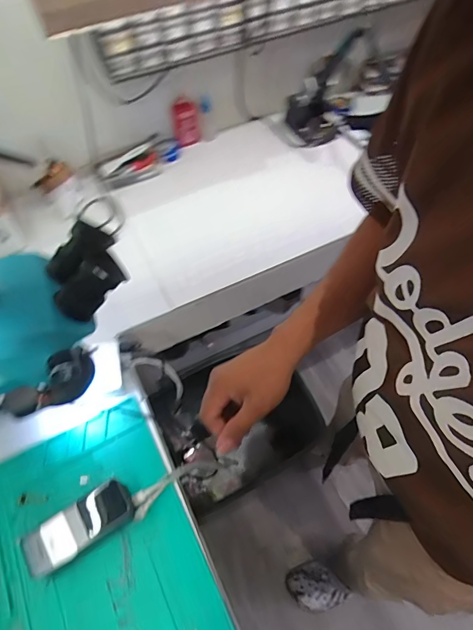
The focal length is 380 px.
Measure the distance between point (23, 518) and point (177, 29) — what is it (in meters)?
0.828

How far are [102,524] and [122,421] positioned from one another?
14.9cm

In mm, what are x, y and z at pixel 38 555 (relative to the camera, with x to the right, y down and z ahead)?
(-235, 285, 453)

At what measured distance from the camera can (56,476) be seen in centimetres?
55.2

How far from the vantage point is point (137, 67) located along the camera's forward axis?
715mm

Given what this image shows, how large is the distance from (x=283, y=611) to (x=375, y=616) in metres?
0.270

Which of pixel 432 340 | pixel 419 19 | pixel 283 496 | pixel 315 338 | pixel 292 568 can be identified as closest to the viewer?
pixel 432 340

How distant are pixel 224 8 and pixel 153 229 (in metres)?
0.448

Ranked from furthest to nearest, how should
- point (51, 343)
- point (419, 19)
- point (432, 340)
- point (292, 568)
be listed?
point (292, 568)
point (419, 19)
point (51, 343)
point (432, 340)

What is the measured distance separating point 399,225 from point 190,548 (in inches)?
18.59

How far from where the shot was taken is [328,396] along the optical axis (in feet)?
4.384

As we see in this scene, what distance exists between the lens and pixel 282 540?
1203 mm

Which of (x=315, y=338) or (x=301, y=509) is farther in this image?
(x=301, y=509)

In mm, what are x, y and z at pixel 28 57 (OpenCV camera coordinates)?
(-318, -393, 585)

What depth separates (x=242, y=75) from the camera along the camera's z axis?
2.923ft

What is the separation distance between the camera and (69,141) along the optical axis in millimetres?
838

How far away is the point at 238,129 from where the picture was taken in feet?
3.356

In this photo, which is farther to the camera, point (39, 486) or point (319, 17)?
point (319, 17)

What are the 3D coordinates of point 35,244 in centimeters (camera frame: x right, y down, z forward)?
(-41.9, -14.6, 79.9)

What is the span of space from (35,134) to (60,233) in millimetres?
200

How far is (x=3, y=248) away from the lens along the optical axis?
2.499ft

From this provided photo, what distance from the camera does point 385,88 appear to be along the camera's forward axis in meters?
1.053

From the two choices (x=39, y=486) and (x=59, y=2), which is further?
(x=39, y=486)
